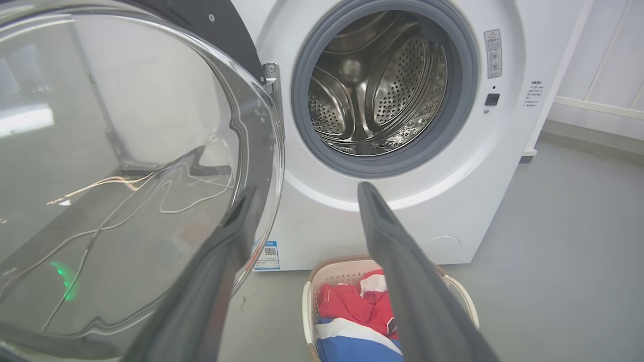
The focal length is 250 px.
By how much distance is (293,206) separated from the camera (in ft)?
1.81

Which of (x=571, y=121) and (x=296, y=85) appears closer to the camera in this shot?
(x=296, y=85)

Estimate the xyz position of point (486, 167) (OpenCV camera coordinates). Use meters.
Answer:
(0.349, -0.014, 0.512)

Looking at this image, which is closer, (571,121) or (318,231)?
(318,231)

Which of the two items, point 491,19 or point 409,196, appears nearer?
point 491,19

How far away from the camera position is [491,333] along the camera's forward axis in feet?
1.76

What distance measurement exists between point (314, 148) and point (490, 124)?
0.35 m

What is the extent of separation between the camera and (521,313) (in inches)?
22.93

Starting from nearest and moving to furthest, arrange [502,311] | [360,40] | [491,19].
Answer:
[491,19] < [502,311] < [360,40]

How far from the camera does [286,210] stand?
556mm

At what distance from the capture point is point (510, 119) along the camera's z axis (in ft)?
1.51

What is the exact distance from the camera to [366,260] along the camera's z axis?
21.89 inches

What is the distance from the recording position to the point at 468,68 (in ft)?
1.40

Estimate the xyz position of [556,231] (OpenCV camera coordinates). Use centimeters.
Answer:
(82.1, 20.0, 81.8)

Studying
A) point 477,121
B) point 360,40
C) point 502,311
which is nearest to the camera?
point 477,121

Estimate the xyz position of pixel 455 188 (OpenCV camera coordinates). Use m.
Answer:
(0.298, 0.034, 0.539)

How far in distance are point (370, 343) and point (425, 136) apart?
416mm

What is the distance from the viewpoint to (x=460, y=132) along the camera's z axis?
1.620ft

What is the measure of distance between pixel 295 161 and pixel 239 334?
419 mm

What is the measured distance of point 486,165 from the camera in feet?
1.67

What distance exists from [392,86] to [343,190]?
0.45 m

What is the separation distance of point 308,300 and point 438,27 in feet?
1.78

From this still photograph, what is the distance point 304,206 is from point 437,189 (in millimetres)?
302
